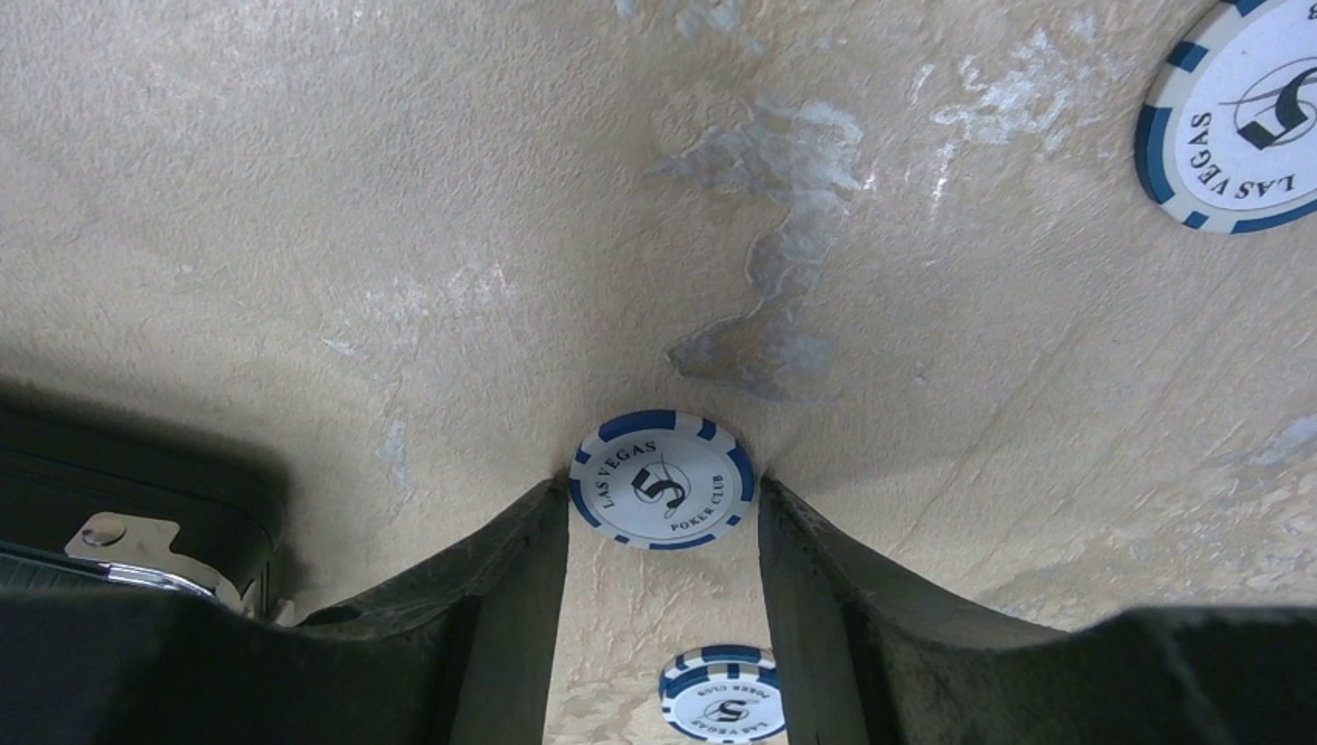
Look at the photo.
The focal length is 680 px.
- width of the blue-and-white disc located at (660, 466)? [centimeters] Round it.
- 4 centimeters
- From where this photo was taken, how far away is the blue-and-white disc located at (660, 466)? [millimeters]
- 143 millimeters
